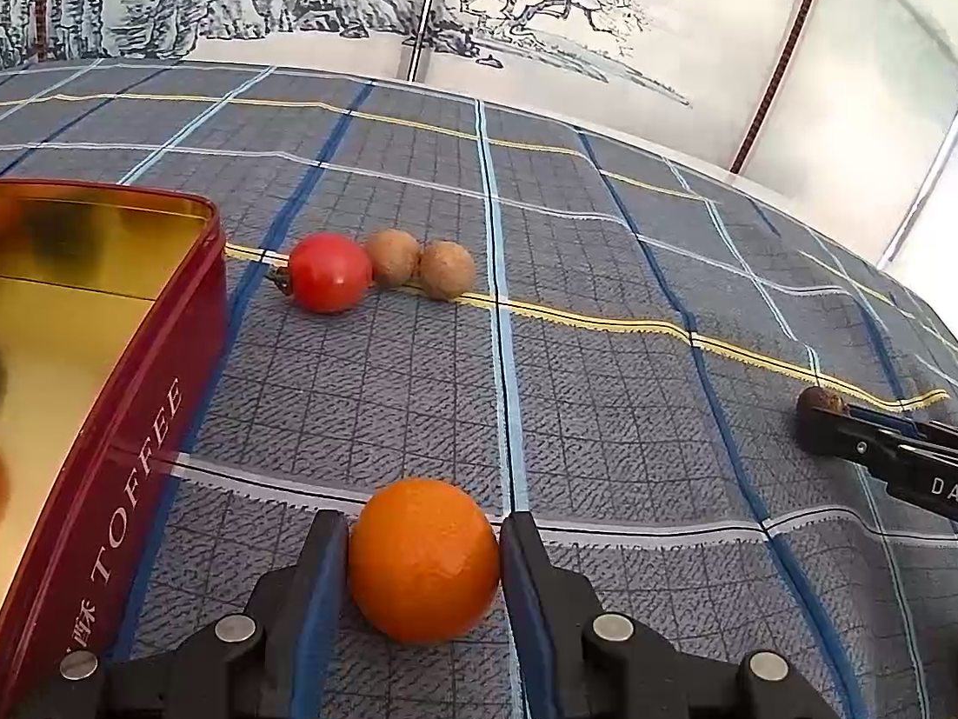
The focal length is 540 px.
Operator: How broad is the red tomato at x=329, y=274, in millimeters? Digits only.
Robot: 32
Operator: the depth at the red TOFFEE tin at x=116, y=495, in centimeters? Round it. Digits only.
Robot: 11
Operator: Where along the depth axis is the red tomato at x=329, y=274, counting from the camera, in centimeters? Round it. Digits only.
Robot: 19
